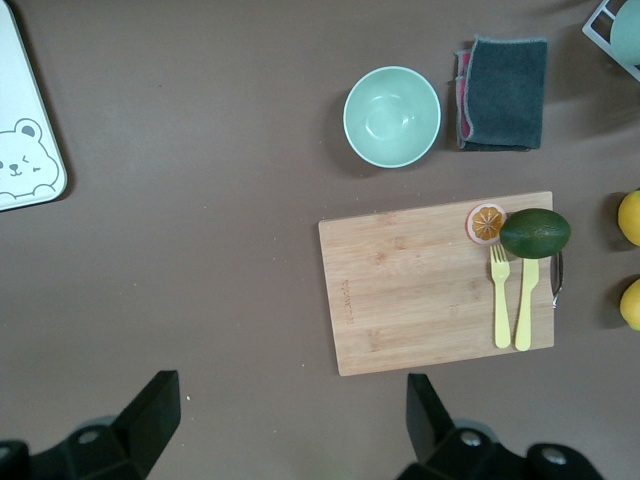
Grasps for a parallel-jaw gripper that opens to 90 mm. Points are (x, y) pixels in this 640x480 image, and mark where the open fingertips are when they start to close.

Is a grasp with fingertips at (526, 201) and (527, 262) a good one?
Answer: Yes

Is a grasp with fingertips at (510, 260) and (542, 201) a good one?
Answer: Yes

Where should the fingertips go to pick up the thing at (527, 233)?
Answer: [[529, 200], [532, 262]]

